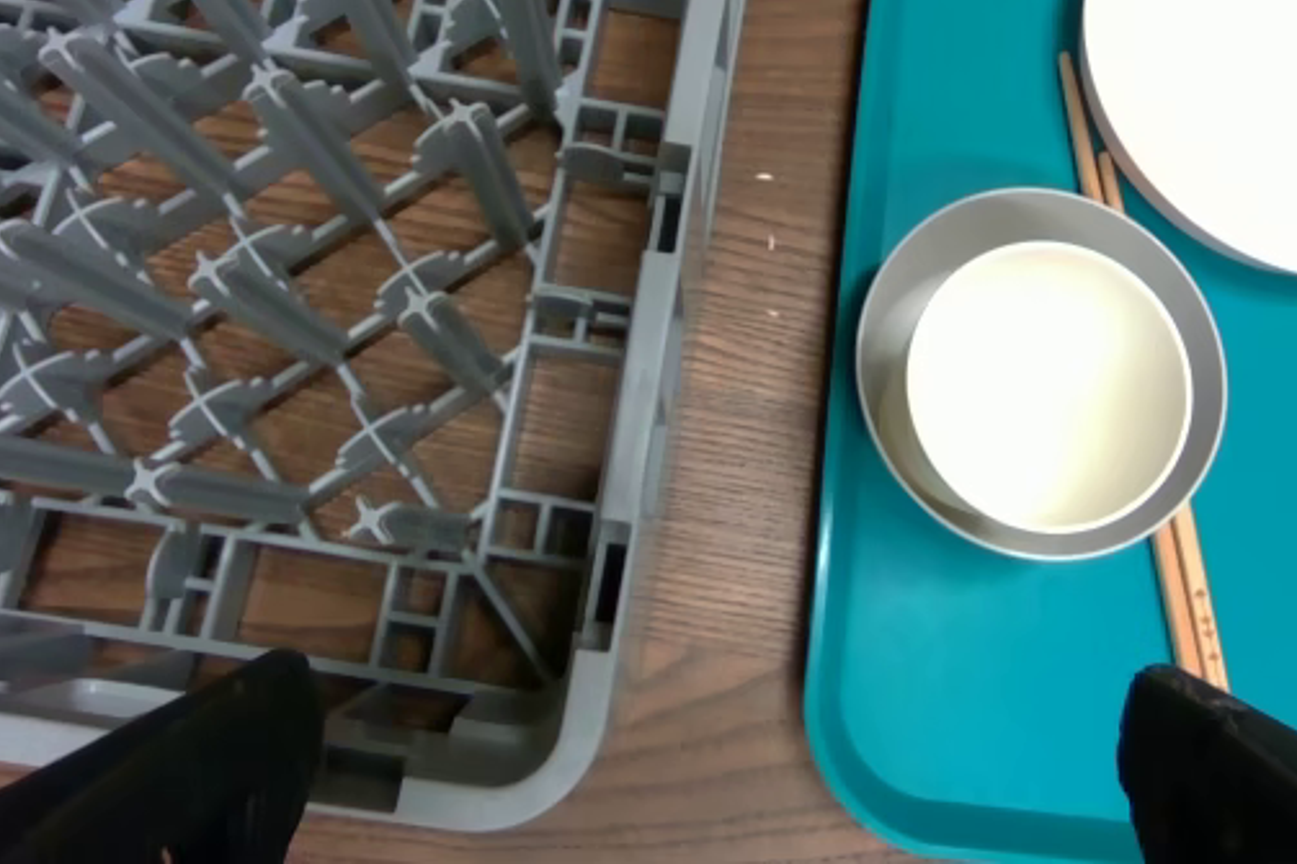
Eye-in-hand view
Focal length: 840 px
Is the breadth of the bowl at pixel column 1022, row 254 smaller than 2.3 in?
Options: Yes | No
No
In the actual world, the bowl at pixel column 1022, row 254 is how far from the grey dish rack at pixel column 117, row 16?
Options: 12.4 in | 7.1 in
12.4 in
